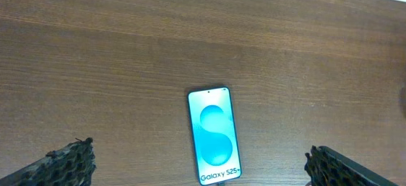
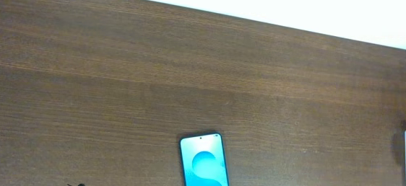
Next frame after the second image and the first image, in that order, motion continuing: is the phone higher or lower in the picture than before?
higher

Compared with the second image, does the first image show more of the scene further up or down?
down

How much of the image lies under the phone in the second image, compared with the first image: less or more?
less

